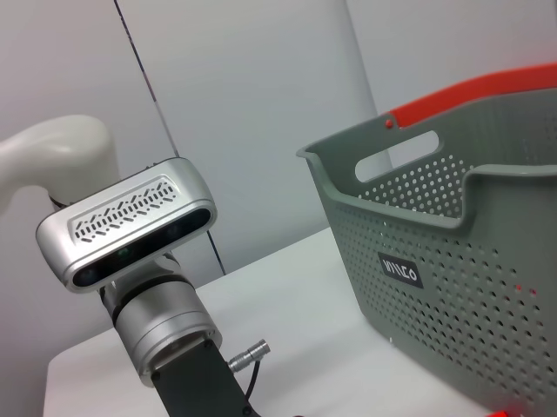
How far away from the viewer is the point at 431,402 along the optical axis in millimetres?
415

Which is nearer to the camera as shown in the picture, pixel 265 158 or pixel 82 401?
pixel 82 401

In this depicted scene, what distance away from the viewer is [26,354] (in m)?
0.791

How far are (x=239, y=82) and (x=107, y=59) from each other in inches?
7.85

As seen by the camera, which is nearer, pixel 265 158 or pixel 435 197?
pixel 435 197

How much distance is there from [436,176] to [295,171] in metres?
0.336

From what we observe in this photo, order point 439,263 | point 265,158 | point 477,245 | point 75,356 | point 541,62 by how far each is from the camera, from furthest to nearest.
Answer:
point 265,158 → point 75,356 → point 541,62 → point 439,263 → point 477,245

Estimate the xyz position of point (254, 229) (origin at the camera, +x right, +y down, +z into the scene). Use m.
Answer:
(-0.049, 0.034, 0.900)

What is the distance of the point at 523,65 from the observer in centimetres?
58.9

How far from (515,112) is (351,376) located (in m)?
0.329

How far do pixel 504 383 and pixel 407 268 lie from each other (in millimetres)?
99

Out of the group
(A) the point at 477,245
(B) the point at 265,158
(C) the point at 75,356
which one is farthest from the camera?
(B) the point at 265,158

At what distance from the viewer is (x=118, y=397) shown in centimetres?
59.4

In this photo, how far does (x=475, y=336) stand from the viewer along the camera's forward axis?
353 mm

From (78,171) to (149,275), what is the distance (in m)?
0.108

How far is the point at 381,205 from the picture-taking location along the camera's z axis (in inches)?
15.21

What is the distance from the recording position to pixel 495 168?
0.858 ft

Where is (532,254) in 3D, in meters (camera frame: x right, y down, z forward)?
(0.128, 0.023, 0.274)

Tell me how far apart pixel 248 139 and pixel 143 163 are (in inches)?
6.79

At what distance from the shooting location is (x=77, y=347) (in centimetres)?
77.7

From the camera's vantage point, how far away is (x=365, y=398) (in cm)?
44.7

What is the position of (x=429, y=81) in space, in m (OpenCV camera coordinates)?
(0.204, -0.181, 0.740)

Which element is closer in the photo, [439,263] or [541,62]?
[439,263]
